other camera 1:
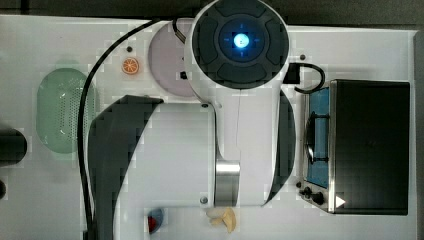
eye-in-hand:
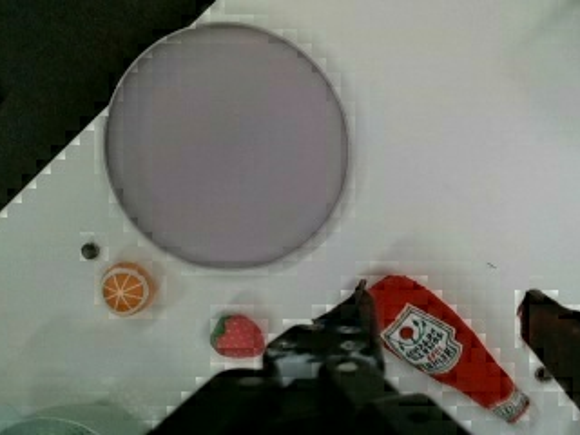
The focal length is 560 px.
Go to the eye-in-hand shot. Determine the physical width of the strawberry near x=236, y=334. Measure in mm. 54 mm.
